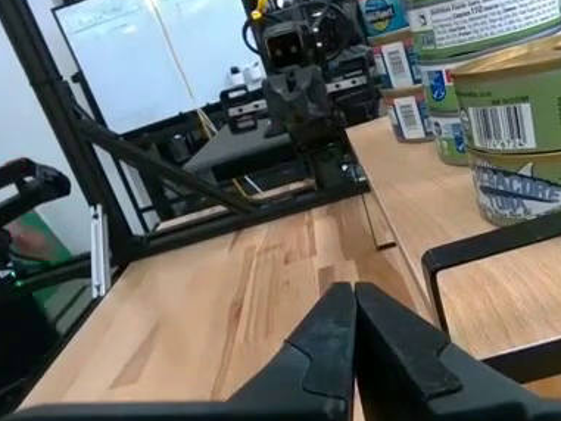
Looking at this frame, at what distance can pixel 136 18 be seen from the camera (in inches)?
136.89

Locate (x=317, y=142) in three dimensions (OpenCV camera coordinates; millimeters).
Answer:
(57, -104, 726)

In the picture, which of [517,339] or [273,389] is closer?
[273,389]

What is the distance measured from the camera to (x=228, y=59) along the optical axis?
140.80 inches

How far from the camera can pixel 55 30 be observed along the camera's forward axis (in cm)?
358.3

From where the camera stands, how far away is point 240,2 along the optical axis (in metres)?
3.498

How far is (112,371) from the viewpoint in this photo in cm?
48.7

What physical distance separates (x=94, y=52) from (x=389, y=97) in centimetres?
362.8

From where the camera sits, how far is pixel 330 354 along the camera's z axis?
7.0 centimetres

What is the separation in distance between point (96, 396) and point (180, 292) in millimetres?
193

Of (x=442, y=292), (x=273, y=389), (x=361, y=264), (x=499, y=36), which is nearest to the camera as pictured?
(x=273, y=389)

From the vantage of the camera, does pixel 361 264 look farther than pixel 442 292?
Yes

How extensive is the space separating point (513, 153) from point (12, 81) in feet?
10.793

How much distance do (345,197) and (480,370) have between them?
701 millimetres

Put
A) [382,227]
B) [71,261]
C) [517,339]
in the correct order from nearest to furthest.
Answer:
[517,339] → [382,227] → [71,261]

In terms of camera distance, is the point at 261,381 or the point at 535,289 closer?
the point at 261,381

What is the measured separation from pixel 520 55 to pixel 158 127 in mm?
3597

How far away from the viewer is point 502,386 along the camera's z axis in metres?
0.059

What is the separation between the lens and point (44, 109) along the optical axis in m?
0.727

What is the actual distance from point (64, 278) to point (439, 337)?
871mm

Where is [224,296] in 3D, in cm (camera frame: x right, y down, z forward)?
(-6.5, 10.2, 56.8)

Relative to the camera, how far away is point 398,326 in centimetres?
7.9

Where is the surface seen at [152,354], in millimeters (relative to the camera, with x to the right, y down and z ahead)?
(-131, 148, 496)
